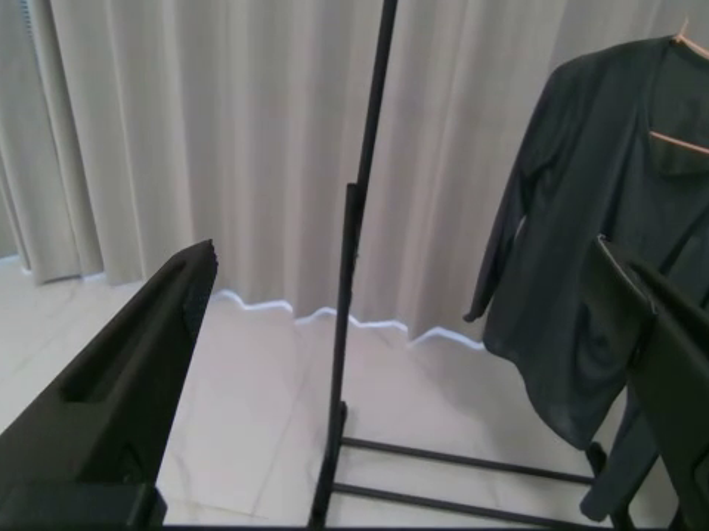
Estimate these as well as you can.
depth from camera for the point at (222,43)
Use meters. I'd estimate 1.342 meters.
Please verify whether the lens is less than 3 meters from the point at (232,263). yep
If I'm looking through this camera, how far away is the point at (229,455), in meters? Roughly 1.200 meters from the viewpoint.
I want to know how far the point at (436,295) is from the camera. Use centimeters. The camera is 164.4 centimeters from the point at (436,295).
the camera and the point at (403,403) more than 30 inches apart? yep
